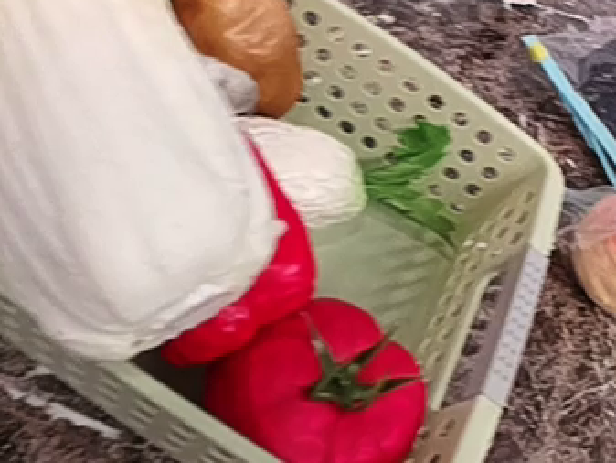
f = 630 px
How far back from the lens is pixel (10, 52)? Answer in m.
About 0.130 metres.

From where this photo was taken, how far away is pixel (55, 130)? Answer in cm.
That's 12.5 centimetres.

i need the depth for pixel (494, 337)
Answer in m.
0.232 metres or so.

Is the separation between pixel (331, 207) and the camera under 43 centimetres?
yes

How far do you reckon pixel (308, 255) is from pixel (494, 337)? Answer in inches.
Around 3.1 inches, point to point.

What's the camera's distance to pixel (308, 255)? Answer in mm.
It's roughly 217 millimetres from the lens.

